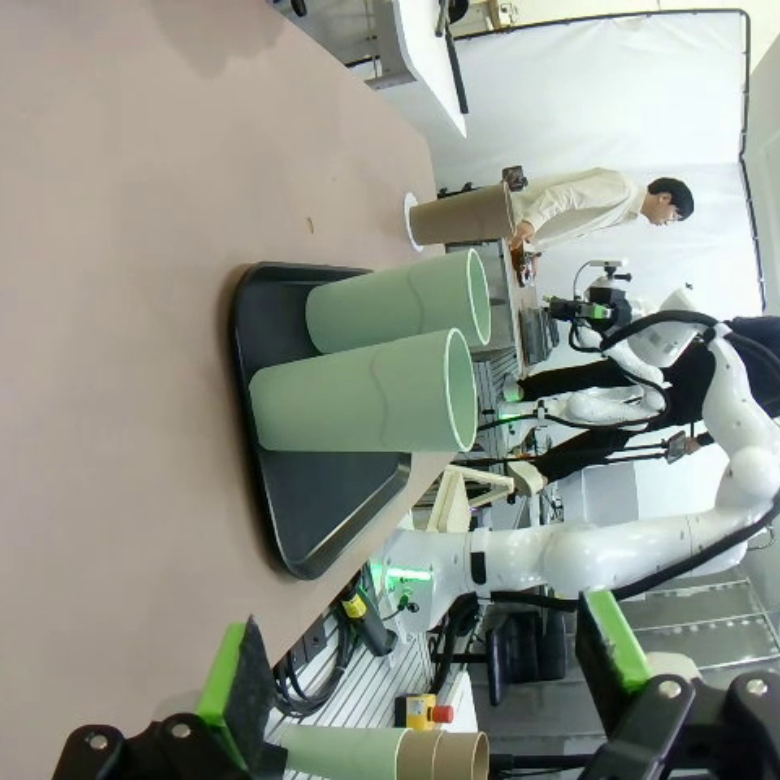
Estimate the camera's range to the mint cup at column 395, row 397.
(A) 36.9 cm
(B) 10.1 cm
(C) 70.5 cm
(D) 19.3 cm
A
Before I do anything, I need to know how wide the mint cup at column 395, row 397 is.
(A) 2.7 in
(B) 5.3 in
A
